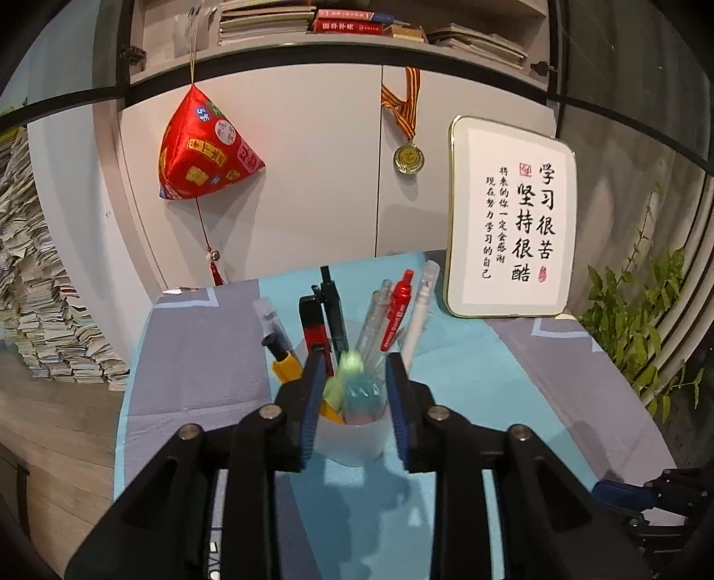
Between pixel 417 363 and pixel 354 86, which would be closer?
pixel 417 363

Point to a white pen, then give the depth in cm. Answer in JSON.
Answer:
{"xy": [419, 307], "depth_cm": 13.0}

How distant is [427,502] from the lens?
0.158m

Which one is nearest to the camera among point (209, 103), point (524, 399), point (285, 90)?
point (524, 399)

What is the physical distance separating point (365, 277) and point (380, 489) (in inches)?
10.50

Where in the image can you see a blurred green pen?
(350, 370)

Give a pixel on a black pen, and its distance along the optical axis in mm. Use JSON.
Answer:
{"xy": [333, 312], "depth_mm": 165}

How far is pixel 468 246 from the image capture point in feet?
0.953

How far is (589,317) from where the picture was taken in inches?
16.56

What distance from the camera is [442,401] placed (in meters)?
0.230

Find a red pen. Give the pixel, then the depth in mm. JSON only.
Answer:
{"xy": [397, 312], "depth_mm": 148}

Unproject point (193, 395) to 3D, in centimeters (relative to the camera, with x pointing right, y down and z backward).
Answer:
(-16.2, 10.3, -22.0)

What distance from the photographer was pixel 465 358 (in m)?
0.267

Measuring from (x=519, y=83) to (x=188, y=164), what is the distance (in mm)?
756

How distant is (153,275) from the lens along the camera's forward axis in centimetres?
50.4

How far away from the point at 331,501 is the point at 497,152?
0.382m

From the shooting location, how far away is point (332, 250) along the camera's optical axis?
0.616m

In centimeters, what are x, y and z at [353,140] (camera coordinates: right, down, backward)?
(-1.0, -29.0, -47.1)

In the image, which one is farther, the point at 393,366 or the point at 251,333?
the point at 251,333

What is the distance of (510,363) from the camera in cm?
25.9

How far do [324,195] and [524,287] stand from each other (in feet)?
1.333

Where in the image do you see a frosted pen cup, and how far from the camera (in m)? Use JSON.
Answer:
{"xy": [352, 441], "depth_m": 0.148}

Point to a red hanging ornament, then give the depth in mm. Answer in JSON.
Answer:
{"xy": [205, 151], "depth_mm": 304}
